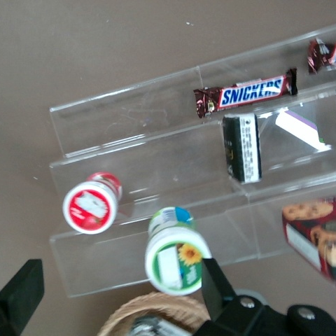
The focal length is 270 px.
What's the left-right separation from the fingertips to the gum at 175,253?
right: 3.8 centimeters
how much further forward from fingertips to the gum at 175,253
6.1 centimeters
